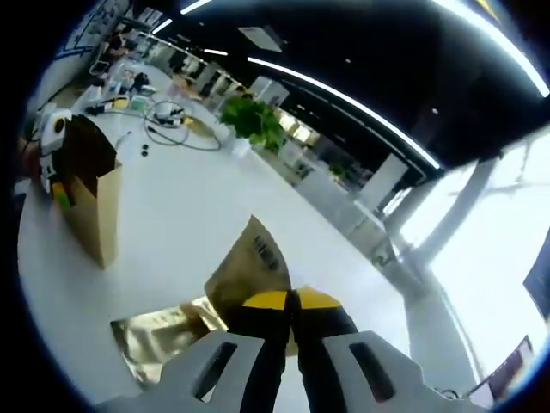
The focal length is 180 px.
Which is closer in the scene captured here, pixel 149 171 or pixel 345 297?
pixel 149 171

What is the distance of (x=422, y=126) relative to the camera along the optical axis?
8.162 feet

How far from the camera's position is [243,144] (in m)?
0.885

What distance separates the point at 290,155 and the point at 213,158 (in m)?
3.283

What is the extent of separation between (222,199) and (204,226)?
6.01 inches

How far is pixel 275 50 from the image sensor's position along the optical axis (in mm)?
2919

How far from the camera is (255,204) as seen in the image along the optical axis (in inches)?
24.22

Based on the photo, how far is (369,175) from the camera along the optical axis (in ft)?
17.004

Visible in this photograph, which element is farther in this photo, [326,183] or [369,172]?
[369,172]

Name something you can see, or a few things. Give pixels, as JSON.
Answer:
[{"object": "mask packet", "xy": [249, 267]}]

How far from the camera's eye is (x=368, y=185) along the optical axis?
5074mm

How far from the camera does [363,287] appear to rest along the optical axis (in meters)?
0.615

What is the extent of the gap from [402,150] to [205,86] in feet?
20.806

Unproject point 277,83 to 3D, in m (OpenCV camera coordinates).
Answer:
(-0.369, -3.792, 4.716)

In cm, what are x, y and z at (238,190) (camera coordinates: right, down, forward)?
(-17.6, -5.6, 61.8)

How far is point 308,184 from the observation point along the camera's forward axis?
120.3 cm

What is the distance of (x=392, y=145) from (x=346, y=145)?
144.9 cm

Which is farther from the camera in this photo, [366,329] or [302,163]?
[302,163]
